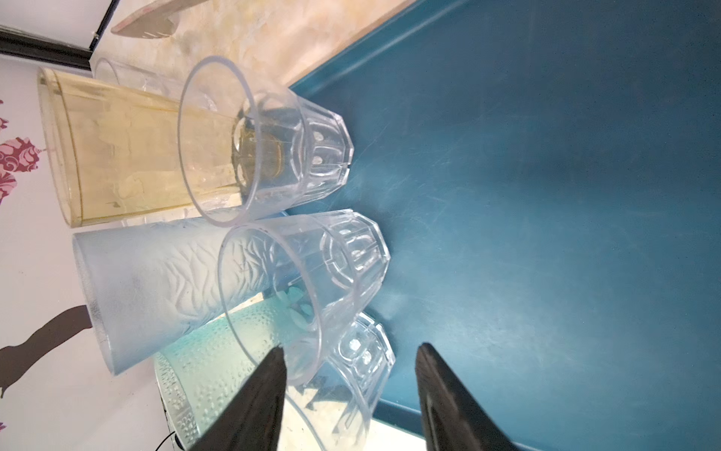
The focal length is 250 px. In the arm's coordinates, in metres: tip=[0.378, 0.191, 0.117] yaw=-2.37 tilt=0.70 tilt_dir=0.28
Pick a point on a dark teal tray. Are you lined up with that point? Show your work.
Dark teal tray: pixel (534, 118)
Where the gripper would land, going straight down: (432, 273)
Gap right in the picture ≈ 0.048 m
Gap up in the picture ≈ 0.089 m
Picture right, in the arm's axes = (cos(yaw), sin(yaw)) = (cos(-2.37), sin(-2.37)) = (-0.717, -0.697)
Picture up, in the arm's axes = (-sin(yaw), cos(yaw)) = (0.697, -0.717)
Move = gap right × picture right + gap up × picture up = 0.048 × (-0.717, -0.697) + 0.089 × (0.697, -0.717) = (0.028, -0.097) m
Target = tip + move = (0.378, 0.191) + (0.028, -0.097) = (0.406, 0.094) m
Length of the move = √(0.028² + (-0.097)²) = 0.101 m
Lined up (within 0.02 m)? 0.101 ≥ 0.02, so no
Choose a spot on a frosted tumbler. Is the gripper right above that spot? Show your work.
Frosted tumbler: pixel (204, 367)
Where the gripper would land, going straight down: (432, 273)
Gap right in the picture ≈ -0.116 m
Gap up in the picture ≈ -0.056 m
Picture right, in the arm's axes = (cos(yaw), sin(yaw)) = (cos(-2.37), sin(-2.37)) = (-0.717, -0.697)
Picture up, in the arm's axes = (-sin(yaw), cos(yaw)) = (0.697, -0.717)
Move = gap right × picture right + gap up × picture up = -0.116 × (-0.717, -0.697) + (-0.056) × (0.697, -0.717) = (0.044, 0.121) m
Target = tip + move = (0.378, 0.191) + (0.044, 0.121) = (0.422, 0.312) m
Length of the move = √(0.044² + 0.121²) = 0.129 m
Lined up (within 0.02 m)? 0.129 ≥ 0.02, so no
